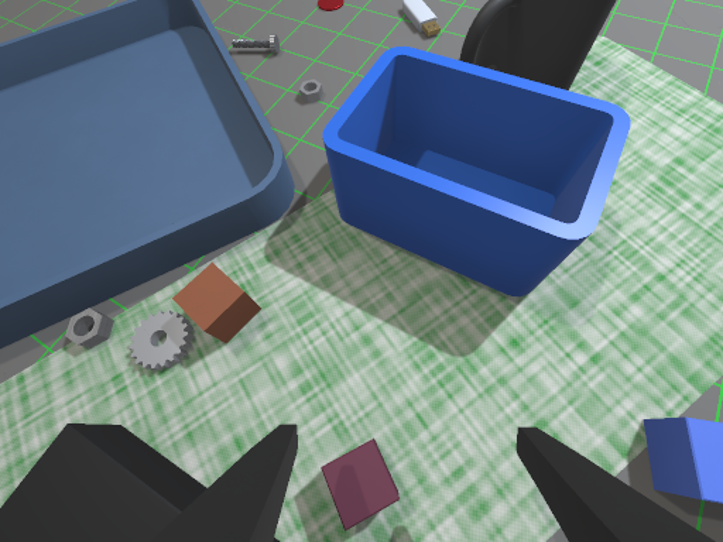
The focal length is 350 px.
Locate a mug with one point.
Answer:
[535, 37]

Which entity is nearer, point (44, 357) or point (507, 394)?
point (507, 394)

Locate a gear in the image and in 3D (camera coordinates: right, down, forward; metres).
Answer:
[151, 336], at (-0.121, 0.038, 0.201)

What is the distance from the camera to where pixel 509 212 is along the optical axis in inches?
5.91

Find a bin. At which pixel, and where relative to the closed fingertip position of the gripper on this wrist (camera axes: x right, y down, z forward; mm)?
(479, 151), offset (62, -135, 112)

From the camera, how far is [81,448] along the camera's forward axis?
5.93 inches

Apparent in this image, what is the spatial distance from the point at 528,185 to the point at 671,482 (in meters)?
0.171

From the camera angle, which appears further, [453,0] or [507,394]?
[453,0]

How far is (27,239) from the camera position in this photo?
0.242 m

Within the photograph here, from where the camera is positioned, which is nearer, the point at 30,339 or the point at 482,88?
the point at 482,88

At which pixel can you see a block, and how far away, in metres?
[216, 304], 0.184 metres

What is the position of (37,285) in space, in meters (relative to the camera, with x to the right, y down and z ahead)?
(-0.179, 0.008, 0.191)

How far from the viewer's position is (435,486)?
167mm

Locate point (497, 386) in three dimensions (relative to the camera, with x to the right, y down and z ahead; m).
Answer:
(0.072, 0.061, 0.184)

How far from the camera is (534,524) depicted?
6.23 inches

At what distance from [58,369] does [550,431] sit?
0.900ft

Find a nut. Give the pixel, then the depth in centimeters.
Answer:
(84,325), 21.0 centimeters

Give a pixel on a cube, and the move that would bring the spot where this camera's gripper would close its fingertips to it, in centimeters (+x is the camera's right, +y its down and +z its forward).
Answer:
(360,484), offset (-1.6, 3.5, 3.0)

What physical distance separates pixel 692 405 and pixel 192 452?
25.5cm

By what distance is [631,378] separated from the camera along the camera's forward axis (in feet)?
0.594

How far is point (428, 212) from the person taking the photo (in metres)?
0.175

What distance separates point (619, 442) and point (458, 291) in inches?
4.16

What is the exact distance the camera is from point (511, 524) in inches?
6.25
